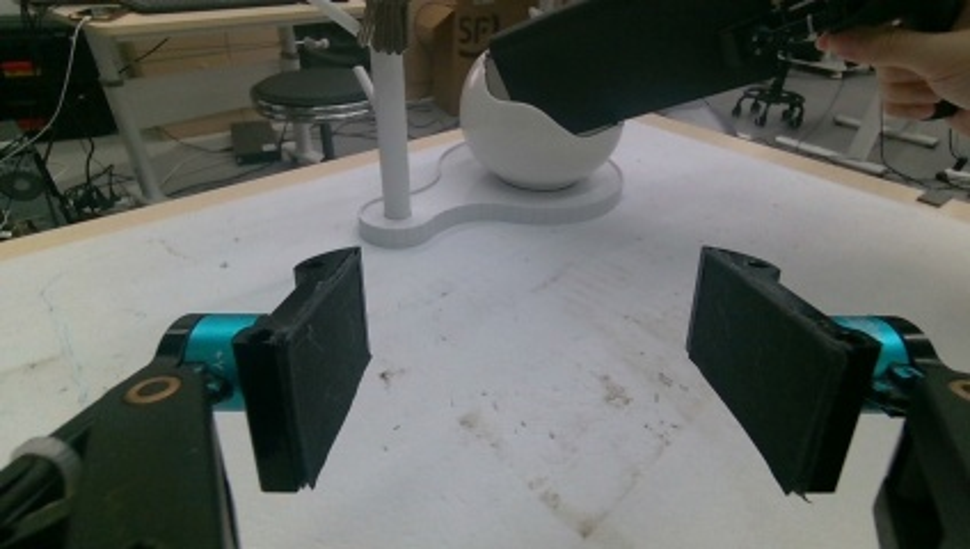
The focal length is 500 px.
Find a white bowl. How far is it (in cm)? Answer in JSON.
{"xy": [527, 149], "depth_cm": 37.2}
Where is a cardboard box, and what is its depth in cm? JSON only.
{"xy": [456, 24], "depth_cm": 244.0}
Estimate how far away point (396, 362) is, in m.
0.262
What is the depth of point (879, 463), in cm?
22.4
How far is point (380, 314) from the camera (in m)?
0.295
